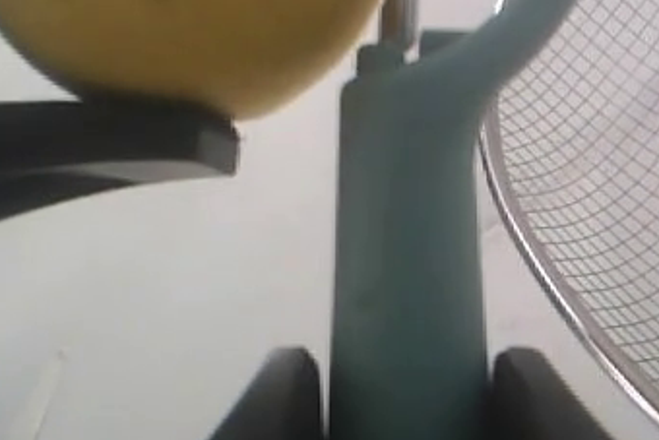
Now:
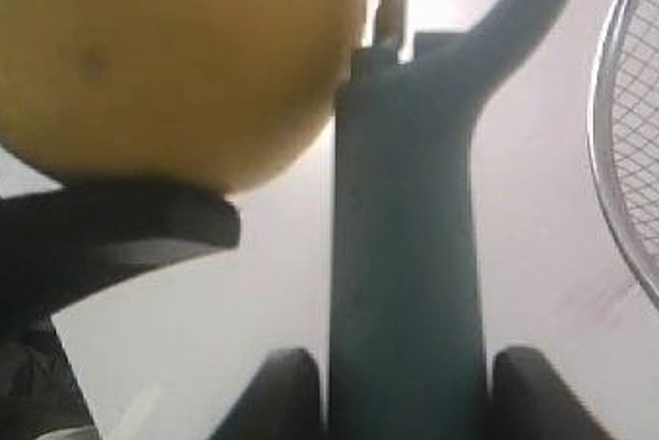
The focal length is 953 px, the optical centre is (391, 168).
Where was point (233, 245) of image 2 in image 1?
[232, 172]
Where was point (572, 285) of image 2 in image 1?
hidden
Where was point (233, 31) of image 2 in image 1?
out of view
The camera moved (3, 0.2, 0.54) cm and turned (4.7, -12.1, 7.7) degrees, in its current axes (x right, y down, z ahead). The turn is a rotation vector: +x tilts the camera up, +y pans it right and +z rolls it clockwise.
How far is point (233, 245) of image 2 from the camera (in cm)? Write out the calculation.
In image 1: (232, 172)
Lens distortion: small
With the camera's turn undone = (232, 172) rotated by (-4.7, 12.1, -7.7) degrees = (441, 258)
Disparity in x = 441 - 233 = 208 px
Pixels from centre = 441 - 391 = 50 px
Depth = (focal length * move right - pixels from centre * move ahead) / disparity = (953 * 3 - 50 * 0.54) / 208 = (2859 - 27) / 208 = 2832 / 208 = 13.6 cm
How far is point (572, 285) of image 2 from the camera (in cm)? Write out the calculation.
In image 1: hidden, so can't triangulate
Depth by eye ~ 35.2 cm
